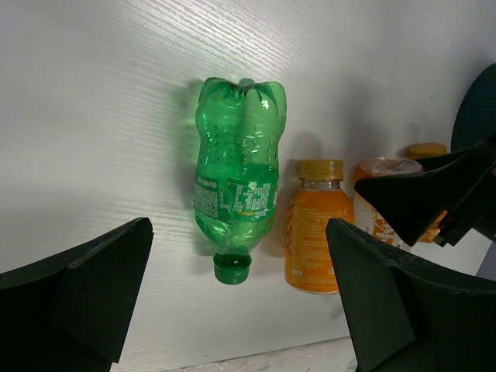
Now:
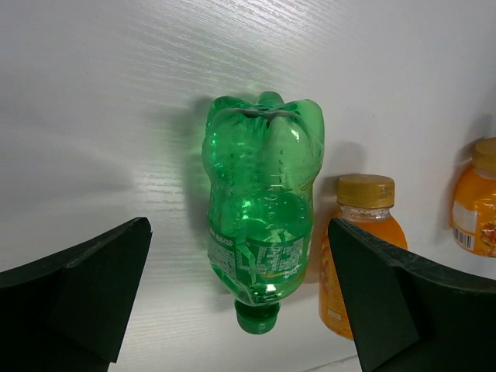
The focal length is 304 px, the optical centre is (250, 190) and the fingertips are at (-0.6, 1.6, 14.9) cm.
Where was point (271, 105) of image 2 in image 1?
[248, 83]
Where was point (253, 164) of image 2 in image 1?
[234, 124]
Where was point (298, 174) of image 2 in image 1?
[267, 133]
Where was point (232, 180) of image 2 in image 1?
[218, 135]
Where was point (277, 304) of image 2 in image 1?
[249, 257]
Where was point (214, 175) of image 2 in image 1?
[204, 132]
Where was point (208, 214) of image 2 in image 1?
[197, 167]
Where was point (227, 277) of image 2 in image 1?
[209, 225]
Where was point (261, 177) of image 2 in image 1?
[240, 134]
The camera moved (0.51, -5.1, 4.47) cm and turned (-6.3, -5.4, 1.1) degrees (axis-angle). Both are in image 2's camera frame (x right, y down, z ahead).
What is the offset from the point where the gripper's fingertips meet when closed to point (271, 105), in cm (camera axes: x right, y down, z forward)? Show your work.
Same point in image 1: (248, 83)
Lens distortion: small
Corrected for the turn = (248, 83) rotated by (6.3, 5.4, -1.1) degrees = (275, 43)
Parallax in y = 43 - 105 = -62 px
Pixels from centre = 43 - 190 = -147 px
Depth = (focal length * move down - pixels from centre * move ahead) / parallax = (304 * (-5.1) - (-147) * 4.47) / (-62) = (-1550.4 - (-657.09)) / (-62) = -893.31 / (-62) = 14.4 cm
Right of the camera = (x - centre x) * depth / focal length = (271 - 250) * 14.4 / 304 = 1.0 cm
Down from the camera = (y - centre y) * depth / focal length = (105 - 190) * 14.4 / 304 = -4.0 cm
Offset = (right, down, depth) - fingertips = (1.0, -4.0, 14.4) - (-0.6, 1.6, 14.9) = (1.6, -5.6, -0.5) cm
Between the fingers? no
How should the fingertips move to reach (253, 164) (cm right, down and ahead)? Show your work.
Same point in image 1: (234, 124)
Lens distortion: small
Corrected for the turn = (234, 124) rotated by (6.3, 5.4, -1.1) degrees = (261, 88)
Parallax in y = 88 - 164 = -76 px
Pixels from centre = 88 - 190 = -102 px
Depth = (focal length * move down - pixels from centre * move ahead) / parallax = (304 * (-5.1) - (-102) * 4.47) / (-76) = (-1550.4 - (-455.94)) / (-76) = -1094.46 / (-76) = 14.4 cm
Right of the camera = (x - centre x) * depth / focal length = (253 - 250) * 14.4 / 304 = 0.1 cm
Down from the camera = (y - centre y) * depth / focal length = (164 - 190) * 14.4 / 304 = -1.2 cm
Offset = (right, down, depth) - fingertips = (0.1, -1.2, 14.4) - (-0.6, 1.6, 14.9) = (0.7, -2.8, -0.5) cm
Between the fingers? no
